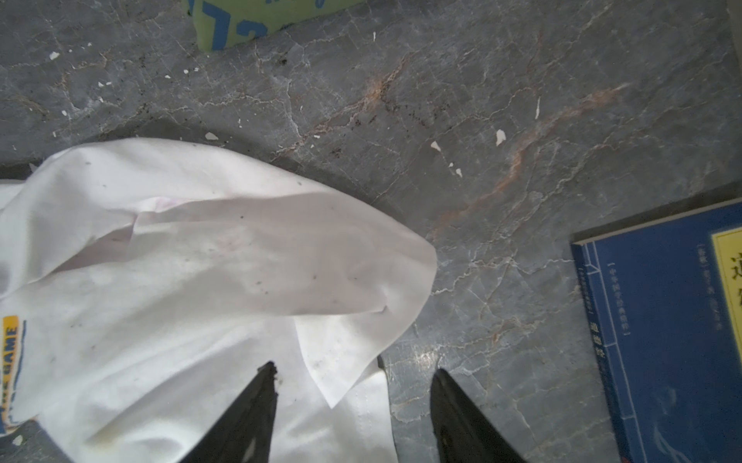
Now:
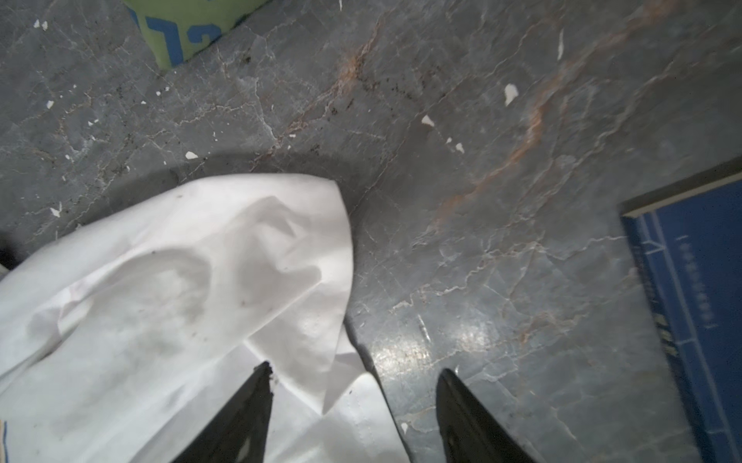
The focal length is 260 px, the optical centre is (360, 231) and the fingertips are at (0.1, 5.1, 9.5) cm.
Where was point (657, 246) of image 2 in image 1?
[595, 269]
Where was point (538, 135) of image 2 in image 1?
[518, 173]
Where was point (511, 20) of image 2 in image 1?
[505, 82]
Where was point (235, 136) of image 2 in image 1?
[260, 126]
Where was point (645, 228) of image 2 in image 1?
[588, 254]
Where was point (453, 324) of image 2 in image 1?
[440, 322]
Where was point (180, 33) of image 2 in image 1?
[231, 23]
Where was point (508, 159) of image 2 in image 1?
[495, 188]
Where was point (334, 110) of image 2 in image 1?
[358, 121]
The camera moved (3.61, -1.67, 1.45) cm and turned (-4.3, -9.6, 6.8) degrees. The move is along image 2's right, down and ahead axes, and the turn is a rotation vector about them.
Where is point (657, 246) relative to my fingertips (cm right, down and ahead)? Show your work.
Match in image 1: (595, 269)
Lens distortion: small
Without the rotation = (595, 269) rotated by (4.3, 9.6, -6.8) degrees = (690, 218)
Disparity in x = 690 - 657 = 33 px
Pixels from centre = 690 - 360 = 330 px
Depth = (focal length * move right - pixels from centre * move ahead) / disparity = (260 * 3.61 - 330 * 1.45) / 33 = (938.6 - 478.5) / 33 = 460.1 / 33 = 13.9 cm
Right of the camera = (x - centre x) * depth / focal length = (657 - 360) * 13.9 / 260 = 15.9 cm
Down from the camera = (y - centre y) * depth / focal length = (246 - 231) * 13.9 / 260 = 0.8 cm
From the fingertips = (right, down, depth) - fingertips = (15.9, 0.8, 13.9) - (0.1, 5.1, 9.5) = (15.8, -4.3, 4.4) cm
Between the fingers? no
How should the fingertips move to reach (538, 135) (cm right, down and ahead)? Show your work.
Match in image 1: (518, 173)
Lens distortion: small
Without the rotation = (518, 173) rotated by (4.3, 9.6, -6.8) degrees = (579, 119)
Disparity in x = 579 - 538 = 41 px
Pixels from centre = 579 - 360 = 219 px
Depth = (focal length * move right - pixels from centre * move ahead) / disparity = (260 * 3.61 - 219 * 1.45) / 41 = (938.6 - 317.55) / 41 = 621.05 / 41 = 15.1 cm
Right of the camera ~ 10.4 cm
Down from the camera ~ -5.2 cm
From the fingertips = (right, down, depth) - fingertips = (10.4, -5.2, 15.1) - (0.1, 5.1, 9.5) = (10.3, -10.3, 5.6) cm
Between the fingers? no
